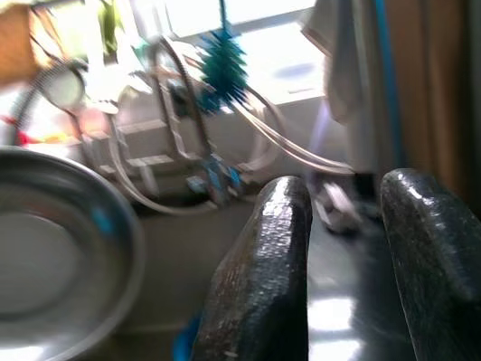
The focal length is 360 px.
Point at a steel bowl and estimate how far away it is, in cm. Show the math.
Location: (73, 259)
Opposite edges: (72, 162), (72, 358)
Size in pixels = 358 − 162 = 196 px
True size ≈ 18.4 cm
Depth = focal length × true size / size in pixels = 360 × 18.4 / 196 = 33.8 cm
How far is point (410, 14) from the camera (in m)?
0.28
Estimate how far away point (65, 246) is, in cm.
36.3
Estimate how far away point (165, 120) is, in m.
0.56
